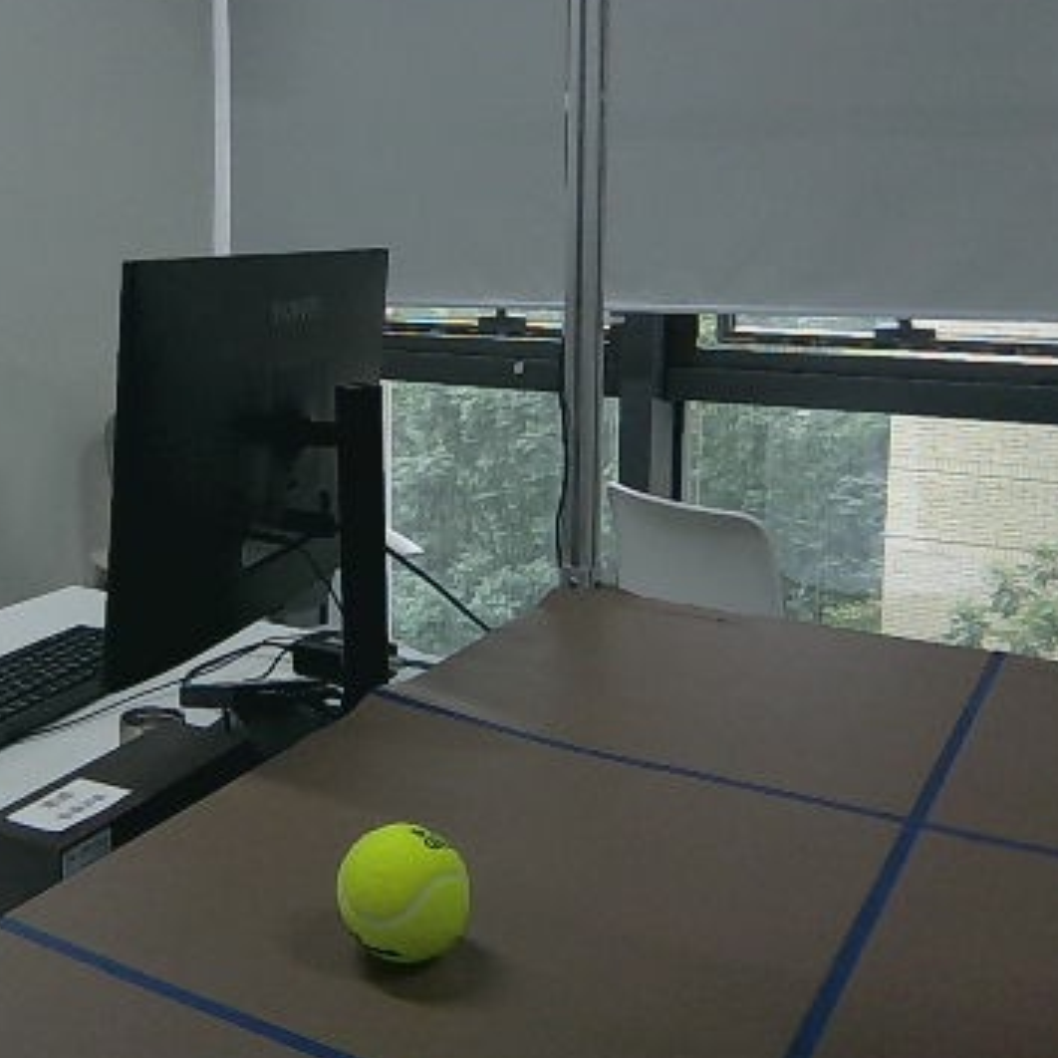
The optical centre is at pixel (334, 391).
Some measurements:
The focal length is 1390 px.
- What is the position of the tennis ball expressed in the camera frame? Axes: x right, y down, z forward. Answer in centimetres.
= (3.5, 24.5, 69.9)
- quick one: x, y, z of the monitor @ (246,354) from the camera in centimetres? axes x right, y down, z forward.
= (-7.3, -3.1, 114.7)
